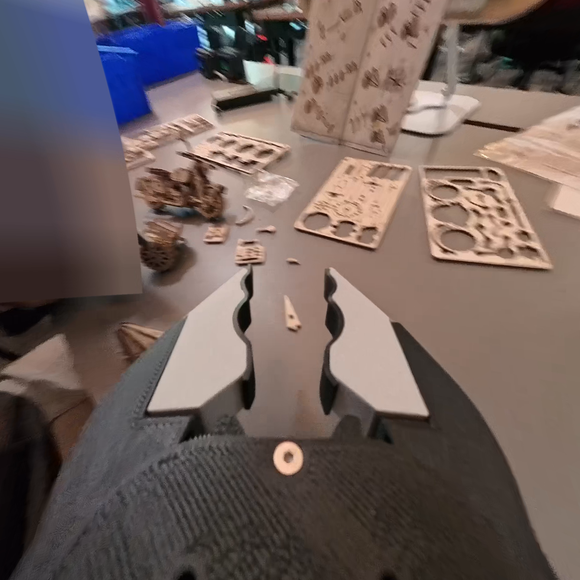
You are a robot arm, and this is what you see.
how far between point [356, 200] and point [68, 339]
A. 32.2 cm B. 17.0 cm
A.
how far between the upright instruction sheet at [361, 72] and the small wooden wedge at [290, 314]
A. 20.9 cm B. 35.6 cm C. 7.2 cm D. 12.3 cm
B.
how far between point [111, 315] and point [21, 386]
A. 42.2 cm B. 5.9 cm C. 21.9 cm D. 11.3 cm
D.
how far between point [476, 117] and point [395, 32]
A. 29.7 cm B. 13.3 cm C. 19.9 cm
C.
